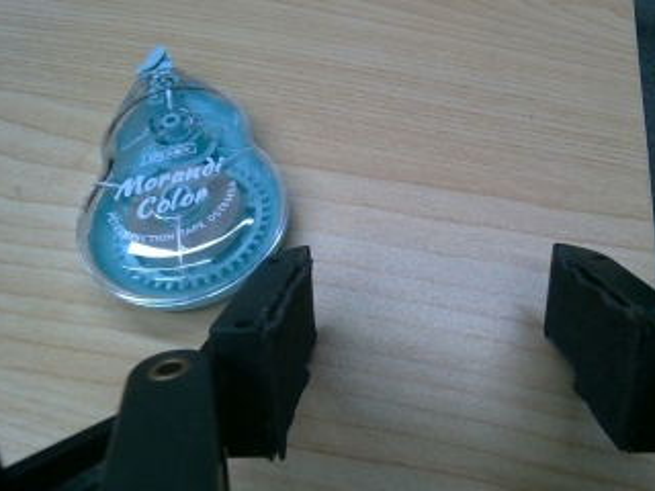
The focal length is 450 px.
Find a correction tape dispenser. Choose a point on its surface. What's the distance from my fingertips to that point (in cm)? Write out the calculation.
Where the fingertips would meet: pixel (427, 271), depth: about 11.2 cm
Correction tape dispenser: pixel (183, 219), depth: about 10.8 cm
Ahead = object depth - fingertip depth = 10.8 - 11.2 = -0.4 cm
Right of the fingertips: about -5.9 cm
Down from the fingertips: about -1.3 cm
Straight-line distance = sqrt(ahead^2 + right^2 + down^2) = sqrt((-0.4)^2 + (-5.9)^2 + (-1.3)^2) = 6.1 cm
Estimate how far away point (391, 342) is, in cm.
10.8
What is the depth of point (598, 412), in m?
0.076
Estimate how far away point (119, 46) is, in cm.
16.8
